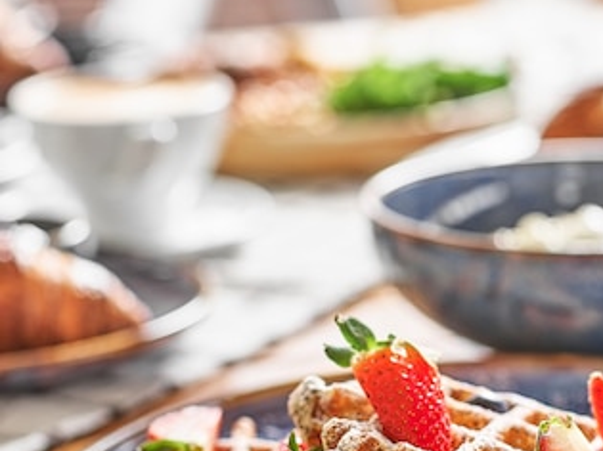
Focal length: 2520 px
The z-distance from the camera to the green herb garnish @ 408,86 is 127 centimeters.
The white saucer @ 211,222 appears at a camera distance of 115 centimeters.
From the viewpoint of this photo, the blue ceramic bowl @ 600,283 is 90 centimeters away.
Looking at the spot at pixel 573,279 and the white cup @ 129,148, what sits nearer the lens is the spot at pixel 573,279.
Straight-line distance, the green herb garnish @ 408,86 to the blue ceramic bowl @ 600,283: 39 centimeters.
